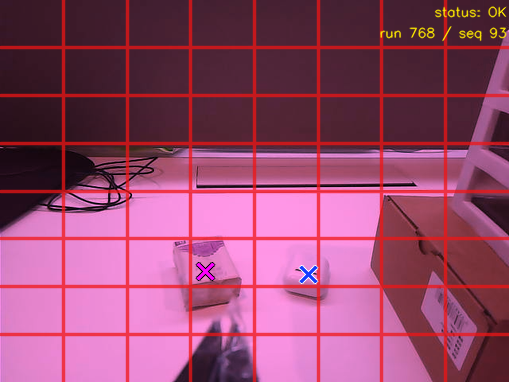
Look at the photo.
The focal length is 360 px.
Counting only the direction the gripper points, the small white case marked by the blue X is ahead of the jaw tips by one hundred ninety-eight millimetres.
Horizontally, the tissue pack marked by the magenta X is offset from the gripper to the left.
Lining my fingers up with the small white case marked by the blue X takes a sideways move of fifty-two millimetres right.
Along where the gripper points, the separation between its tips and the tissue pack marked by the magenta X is one hundred eighty-five millimetres.
